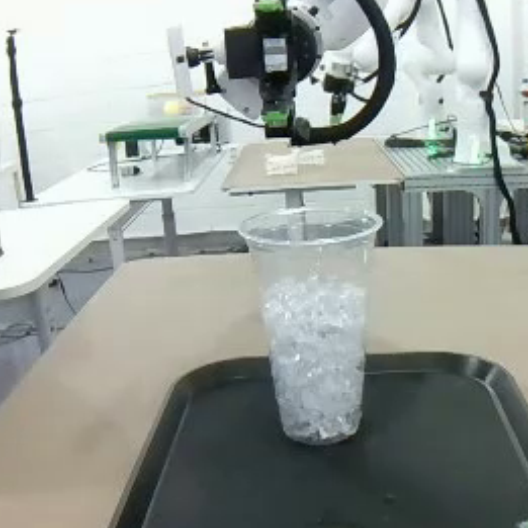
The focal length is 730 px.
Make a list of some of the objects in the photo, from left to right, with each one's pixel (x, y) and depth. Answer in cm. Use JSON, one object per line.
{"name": "green board", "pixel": [164, 128], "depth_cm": 230.3}
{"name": "clear plastic cup", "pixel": [312, 264], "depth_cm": 42.8}

